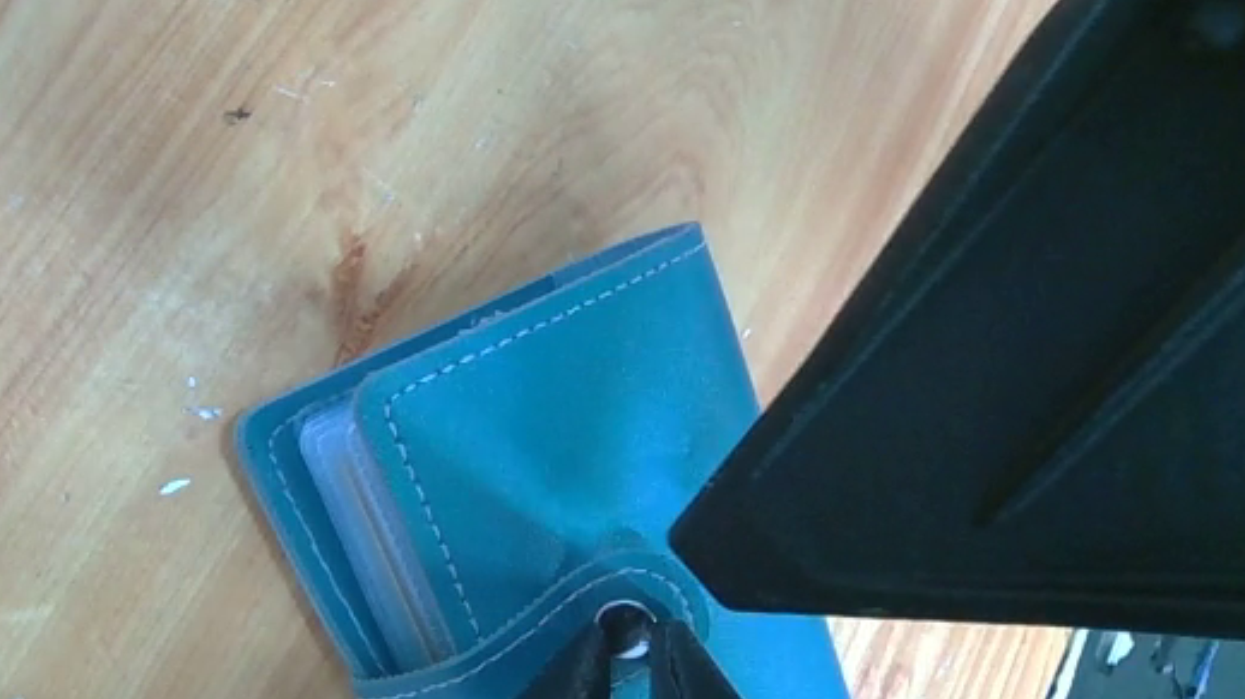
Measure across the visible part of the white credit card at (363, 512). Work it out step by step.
Actual span ≈ 3.8 cm
Edges: (319, 410), (429, 663)
Apparent span = sqrt((429 - 319)^2 + (663 - 410)^2) = 276 px
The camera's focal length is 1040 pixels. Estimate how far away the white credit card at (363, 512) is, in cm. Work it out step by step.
Depth = focal length * actual span / apparent span = 1040 * 3.8 / 276 = 14.3 cm
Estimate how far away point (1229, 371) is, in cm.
8.7
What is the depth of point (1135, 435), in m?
0.09
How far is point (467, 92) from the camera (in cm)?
16.1
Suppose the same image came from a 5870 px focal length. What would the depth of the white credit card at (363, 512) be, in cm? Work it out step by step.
Depth = focal length * actual span / apparent span = 5870 * 3.8 / 276 = 80.8 cm
